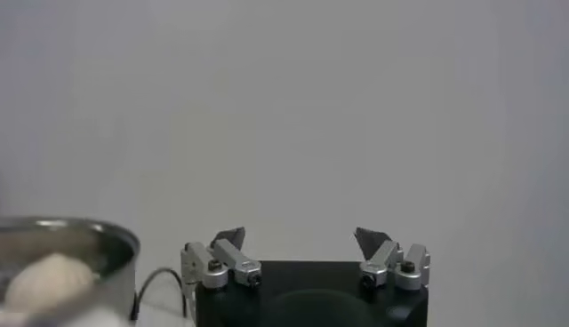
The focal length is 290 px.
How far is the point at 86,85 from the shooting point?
0.650 meters

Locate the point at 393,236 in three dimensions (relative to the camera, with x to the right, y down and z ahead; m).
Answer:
(0.160, 0.109, 0.439)

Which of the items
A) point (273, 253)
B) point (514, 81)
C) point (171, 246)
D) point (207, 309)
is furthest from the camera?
point (171, 246)

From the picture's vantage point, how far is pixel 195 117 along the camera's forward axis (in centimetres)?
54.7

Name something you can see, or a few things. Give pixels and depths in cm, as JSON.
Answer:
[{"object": "steamer", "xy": [116, 257], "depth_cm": 35.2}]

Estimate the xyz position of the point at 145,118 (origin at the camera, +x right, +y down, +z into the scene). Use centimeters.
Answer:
(-29.0, -9.4, 59.0)

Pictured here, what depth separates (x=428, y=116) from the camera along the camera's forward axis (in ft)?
1.362

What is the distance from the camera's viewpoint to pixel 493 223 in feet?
1.309

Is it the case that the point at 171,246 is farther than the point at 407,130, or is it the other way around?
the point at 171,246

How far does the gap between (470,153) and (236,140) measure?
36.4 centimetres

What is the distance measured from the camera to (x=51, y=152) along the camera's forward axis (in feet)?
2.277

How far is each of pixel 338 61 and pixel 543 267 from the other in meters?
0.402

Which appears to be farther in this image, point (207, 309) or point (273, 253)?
point (273, 253)

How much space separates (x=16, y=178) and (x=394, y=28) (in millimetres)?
933

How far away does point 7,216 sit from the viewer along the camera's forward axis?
0.747 m

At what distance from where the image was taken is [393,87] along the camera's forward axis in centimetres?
42.8

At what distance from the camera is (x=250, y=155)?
508 mm

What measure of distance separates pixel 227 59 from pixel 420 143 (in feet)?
1.173
